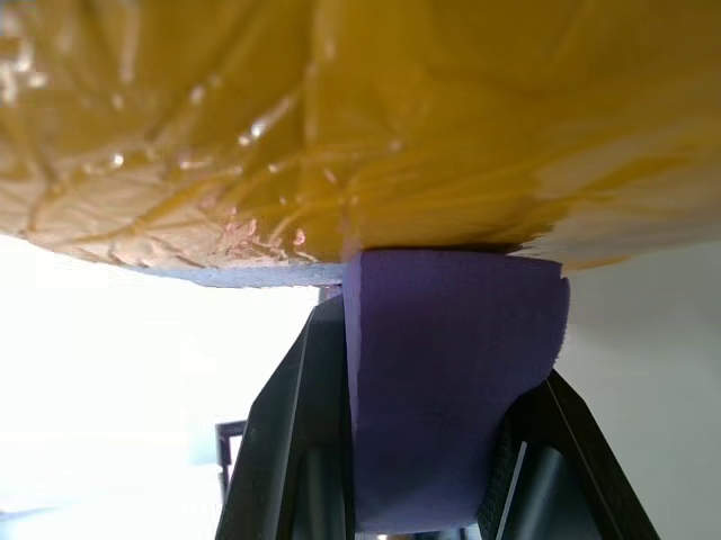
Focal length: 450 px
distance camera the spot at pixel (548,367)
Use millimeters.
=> 66mm.
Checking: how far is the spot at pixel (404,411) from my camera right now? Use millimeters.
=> 64mm.
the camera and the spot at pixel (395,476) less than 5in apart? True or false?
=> True.
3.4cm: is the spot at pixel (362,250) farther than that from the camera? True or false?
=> True.
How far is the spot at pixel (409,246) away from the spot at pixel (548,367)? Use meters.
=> 0.028m.
